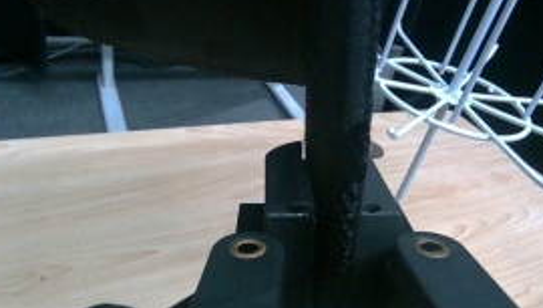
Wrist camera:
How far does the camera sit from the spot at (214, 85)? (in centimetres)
It's 195.4 centimetres away.
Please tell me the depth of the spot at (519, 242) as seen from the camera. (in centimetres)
49.8 centimetres, roughly.
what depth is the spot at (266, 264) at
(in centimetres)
The camera is 6.9 centimetres from the spot at (266, 264).
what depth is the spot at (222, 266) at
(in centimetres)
Estimated at 6.9 centimetres.
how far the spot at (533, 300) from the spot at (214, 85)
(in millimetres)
Close to 1675 millimetres.
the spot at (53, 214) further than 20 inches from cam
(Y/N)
N
